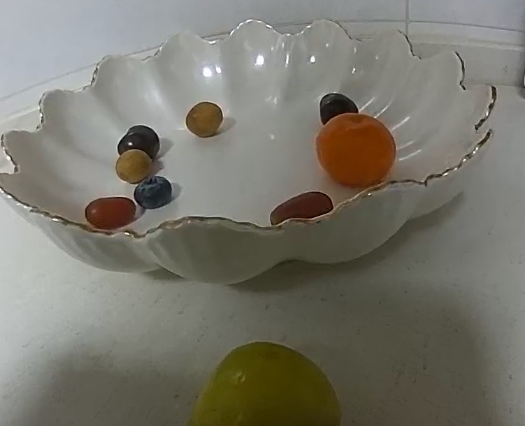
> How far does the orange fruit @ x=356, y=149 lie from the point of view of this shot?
23.2 cm
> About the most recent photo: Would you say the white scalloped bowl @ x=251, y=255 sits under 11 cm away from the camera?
No
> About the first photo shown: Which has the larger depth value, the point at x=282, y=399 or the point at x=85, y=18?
The point at x=85, y=18
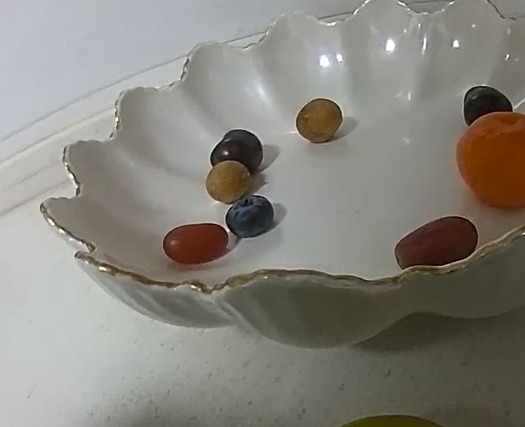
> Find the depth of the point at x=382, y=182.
24.4 cm
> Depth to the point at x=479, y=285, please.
11.3 cm
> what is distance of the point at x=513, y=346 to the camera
15.0 cm
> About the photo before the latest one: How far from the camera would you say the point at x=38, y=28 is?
33.3 cm
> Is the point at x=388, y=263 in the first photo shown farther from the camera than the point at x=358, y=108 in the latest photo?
No
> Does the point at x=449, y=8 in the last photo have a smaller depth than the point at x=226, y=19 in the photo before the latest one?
Yes
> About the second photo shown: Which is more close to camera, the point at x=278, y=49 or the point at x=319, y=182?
The point at x=319, y=182
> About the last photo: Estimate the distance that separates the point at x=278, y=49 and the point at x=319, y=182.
12.2 cm
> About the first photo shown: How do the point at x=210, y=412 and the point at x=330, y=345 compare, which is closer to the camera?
The point at x=210, y=412
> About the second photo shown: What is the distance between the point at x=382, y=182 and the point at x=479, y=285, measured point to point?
13.5 cm
